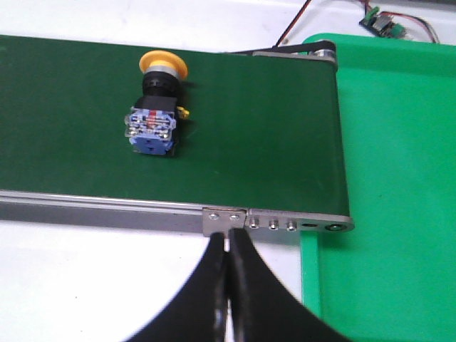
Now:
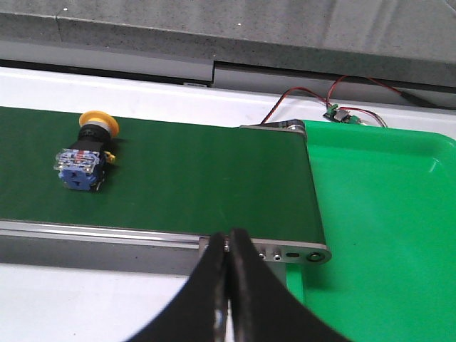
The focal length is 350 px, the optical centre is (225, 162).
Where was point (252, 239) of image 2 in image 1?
[264, 210]
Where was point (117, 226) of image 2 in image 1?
[108, 193]
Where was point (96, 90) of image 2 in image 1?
out of view
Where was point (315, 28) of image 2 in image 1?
out of view
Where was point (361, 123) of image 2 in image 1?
[406, 35]
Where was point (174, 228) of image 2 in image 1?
[174, 196]
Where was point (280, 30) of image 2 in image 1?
out of view
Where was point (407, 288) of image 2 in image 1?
[431, 247]
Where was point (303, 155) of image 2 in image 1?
[331, 95]
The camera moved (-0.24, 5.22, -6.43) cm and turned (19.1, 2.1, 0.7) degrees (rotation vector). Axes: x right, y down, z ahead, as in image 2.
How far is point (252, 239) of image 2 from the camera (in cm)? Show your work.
Match in image 1: (264, 210)
Lens distortion: small
Without the rotation = (264, 210) rotated by (-19.1, -2.1, -0.7) degrees = (256, 339)
Parallax in y = 339 - 239 = 100 px
Pixels from centre = 339 - 162 = 177 px
Depth = (focal length * move down - pixels from centre * move ahead) / parallax = (350 * 5.22 - 177 * (-6.43)) / 100 = (1827 - (-1138.11)) / 100 = 2965.11 / 100 = 29.7 cm
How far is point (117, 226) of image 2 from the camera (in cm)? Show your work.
Match in image 1: (108, 193)
Lens distortion: small
Without the rotation = (108, 193) rotated by (-19.1, -2.1, -0.7) degrees = (83, 322)
Parallax in y = 322 - 226 = 96 px
Pixels from centre = 322 - 162 = 160 px
Depth = (focal length * move down - pixels from centre * move ahead) / parallax = (350 * 5.22 - 160 * (-6.43)) / 96 = (1827 - (-1028.8)) / 96 = 2855.8 / 96 = 29.7 cm
